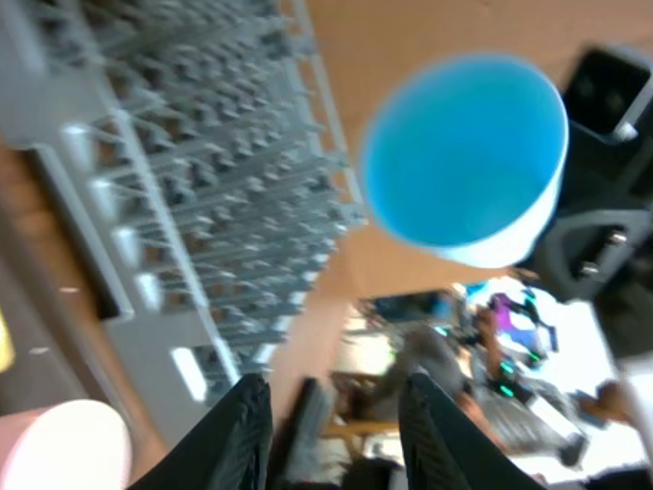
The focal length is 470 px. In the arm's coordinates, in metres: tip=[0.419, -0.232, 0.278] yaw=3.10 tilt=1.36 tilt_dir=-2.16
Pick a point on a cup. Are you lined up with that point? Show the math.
Cup: at (466, 137)
Going straight down, the gripper lands: left of the image
Error right in the image: about 0.075 m
Error up in the image: about 0.121 m
Image right, in the arm's axes = (cos(yaw), sin(yaw)) = (cos(3.10), sin(3.10)) = (-0.999, 0.042)
Image up, in the arm's axes = (-sin(yaw), cos(yaw)) = (-0.042, -0.999)
Move = error right * image right + error up * image up = 0.075 * (-0.999, 0.042) + 0.121 * (-0.042, -0.999) = (-0.080, -0.118) m
Goal = tip + move = (0.419, -0.232) + (-0.080, -0.118) = (0.339, -0.350) m
Distance to move = sqrt((-0.080)^2 + (-0.118)^2) = 0.143 m
Lined up (within 0.02 m)? 0.143 >= 0.02, so no
